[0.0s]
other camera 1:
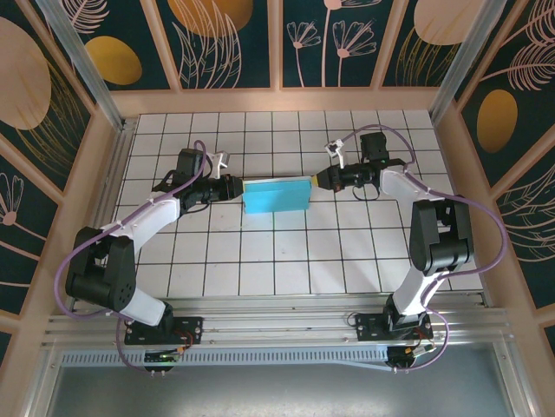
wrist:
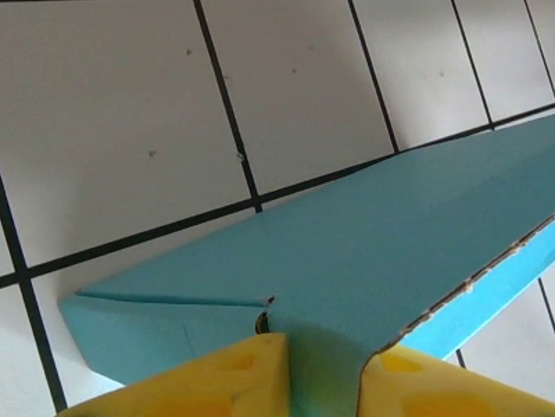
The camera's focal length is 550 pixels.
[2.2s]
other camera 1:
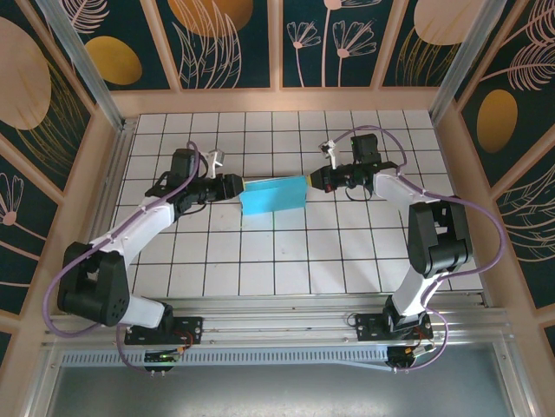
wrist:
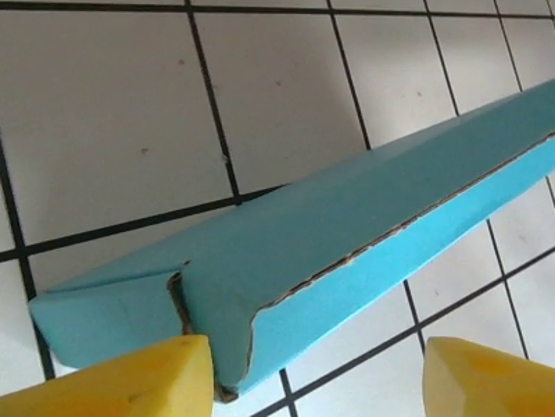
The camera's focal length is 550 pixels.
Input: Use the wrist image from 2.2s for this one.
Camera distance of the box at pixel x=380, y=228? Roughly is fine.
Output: Maybe 130 millimeters.
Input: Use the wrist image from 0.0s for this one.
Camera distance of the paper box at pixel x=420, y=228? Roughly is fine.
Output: 135 millimeters from the camera.
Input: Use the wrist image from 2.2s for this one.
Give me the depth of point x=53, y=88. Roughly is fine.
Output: That's 232 millimeters.
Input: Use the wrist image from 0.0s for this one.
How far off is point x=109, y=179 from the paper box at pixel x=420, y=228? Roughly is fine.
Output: I get 130 millimeters.
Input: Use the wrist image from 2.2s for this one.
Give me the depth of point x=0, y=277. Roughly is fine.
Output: The camera is 212 millimeters from point x=0, y=277.
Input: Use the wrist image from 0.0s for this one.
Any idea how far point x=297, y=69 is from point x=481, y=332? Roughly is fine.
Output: Roughly 189 millimeters in a straight line.
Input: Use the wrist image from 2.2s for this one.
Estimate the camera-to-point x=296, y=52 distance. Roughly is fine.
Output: Depth: 311 millimeters.
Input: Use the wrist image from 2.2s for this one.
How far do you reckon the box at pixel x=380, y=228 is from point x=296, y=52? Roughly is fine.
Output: That's roughly 205 millimeters.
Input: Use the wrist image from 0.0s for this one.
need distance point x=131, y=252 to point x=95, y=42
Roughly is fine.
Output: Estimated: 85 millimeters.
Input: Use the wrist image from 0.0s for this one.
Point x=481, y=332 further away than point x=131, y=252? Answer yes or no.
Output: yes
